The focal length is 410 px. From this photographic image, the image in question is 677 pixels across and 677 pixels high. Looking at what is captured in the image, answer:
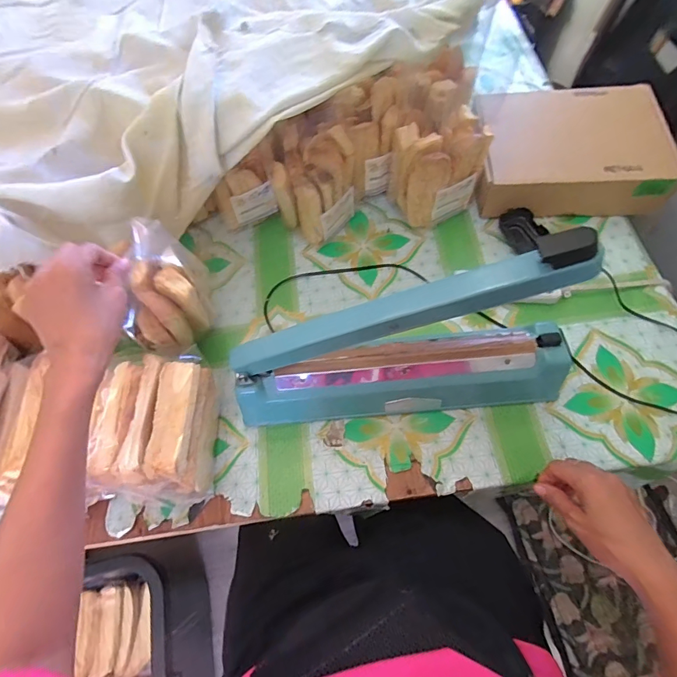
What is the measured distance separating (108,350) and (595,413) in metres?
0.543

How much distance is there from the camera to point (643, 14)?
34.49 inches

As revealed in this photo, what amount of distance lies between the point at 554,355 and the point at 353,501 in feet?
0.935

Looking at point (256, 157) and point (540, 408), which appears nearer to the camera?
point (540, 408)

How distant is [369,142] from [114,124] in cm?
32.3

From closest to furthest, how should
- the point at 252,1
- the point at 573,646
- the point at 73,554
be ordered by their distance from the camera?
the point at 73,554
the point at 252,1
the point at 573,646

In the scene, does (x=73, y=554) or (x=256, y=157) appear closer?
(x=73, y=554)

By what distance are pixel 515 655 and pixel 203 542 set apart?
86.9cm

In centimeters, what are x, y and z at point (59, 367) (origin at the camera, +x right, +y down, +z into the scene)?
(-22.6, 2.3, 33.6)

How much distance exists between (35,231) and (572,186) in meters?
0.676

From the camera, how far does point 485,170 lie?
61.4cm

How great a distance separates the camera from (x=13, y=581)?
0.282 meters

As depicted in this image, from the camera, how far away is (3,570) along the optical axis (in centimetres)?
27.9

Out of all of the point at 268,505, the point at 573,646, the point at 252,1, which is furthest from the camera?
the point at 573,646

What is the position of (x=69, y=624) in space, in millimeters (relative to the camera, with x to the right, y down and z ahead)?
(-193, 205, 297)

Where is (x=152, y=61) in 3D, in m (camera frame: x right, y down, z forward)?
(-0.227, -0.338, 0.506)

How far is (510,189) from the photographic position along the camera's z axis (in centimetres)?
59.2

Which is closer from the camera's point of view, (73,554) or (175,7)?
(73,554)

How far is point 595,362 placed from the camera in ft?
1.762

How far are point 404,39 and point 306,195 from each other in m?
0.209

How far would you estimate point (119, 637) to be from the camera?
77.4cm

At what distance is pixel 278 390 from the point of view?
1.607ft

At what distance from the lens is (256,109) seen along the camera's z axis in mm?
466
